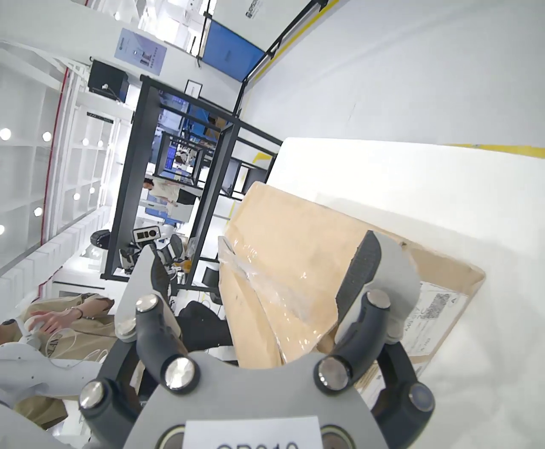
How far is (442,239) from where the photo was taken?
0.238 m

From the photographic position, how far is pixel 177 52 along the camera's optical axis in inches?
103.05

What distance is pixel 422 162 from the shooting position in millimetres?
282

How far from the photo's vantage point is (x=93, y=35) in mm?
2258

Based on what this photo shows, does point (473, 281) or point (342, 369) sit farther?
point (473, 281)

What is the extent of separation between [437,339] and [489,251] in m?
0.107

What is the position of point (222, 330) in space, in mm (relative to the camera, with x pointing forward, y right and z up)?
(950, -203, -516)

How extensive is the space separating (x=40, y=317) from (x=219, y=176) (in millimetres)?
796

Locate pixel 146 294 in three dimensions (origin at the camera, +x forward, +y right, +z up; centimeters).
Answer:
(8.1, -4.7, -3.0)

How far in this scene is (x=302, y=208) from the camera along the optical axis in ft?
0.724

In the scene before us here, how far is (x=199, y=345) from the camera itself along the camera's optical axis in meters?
0.884

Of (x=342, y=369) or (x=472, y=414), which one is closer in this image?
(x=342, y=369)

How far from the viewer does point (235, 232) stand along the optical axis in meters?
0.350

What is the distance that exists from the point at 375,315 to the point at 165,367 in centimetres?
7.0

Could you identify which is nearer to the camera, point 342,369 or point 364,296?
point 342,369

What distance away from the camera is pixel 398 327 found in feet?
0.249

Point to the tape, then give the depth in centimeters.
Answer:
[273, 289], 20.0 centimeters

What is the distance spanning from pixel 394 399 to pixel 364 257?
0.166 feet
